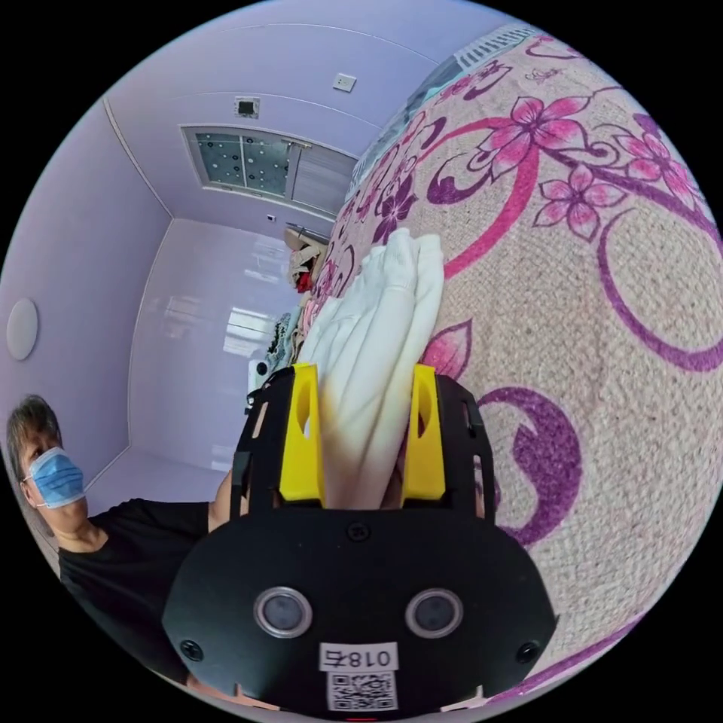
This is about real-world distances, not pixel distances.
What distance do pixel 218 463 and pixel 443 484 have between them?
124.80 inches

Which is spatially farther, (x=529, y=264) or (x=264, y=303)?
(x=264, y=303)

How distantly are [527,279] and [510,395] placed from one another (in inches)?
2.40

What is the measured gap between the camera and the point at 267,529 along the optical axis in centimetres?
4.3

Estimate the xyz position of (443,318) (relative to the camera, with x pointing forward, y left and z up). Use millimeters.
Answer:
(139, -55, 35)

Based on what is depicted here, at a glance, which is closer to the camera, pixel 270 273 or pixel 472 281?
pixel 472 281

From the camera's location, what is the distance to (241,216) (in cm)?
173.7

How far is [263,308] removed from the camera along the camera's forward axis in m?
2.301

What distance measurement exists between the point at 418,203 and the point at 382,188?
240 millimetres

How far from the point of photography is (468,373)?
11.4cm

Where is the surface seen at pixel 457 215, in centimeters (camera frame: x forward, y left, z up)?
(13.9, -7.7, 12.6)

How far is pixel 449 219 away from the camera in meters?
0.147

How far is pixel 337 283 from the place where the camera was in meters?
0.520

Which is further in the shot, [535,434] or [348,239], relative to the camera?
[348,239]

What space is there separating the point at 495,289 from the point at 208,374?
2802 millimetres

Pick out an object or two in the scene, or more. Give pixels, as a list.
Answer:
- bedspread [602,339]

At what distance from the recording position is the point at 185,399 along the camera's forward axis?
204.7 cm

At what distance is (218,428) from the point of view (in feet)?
7.328
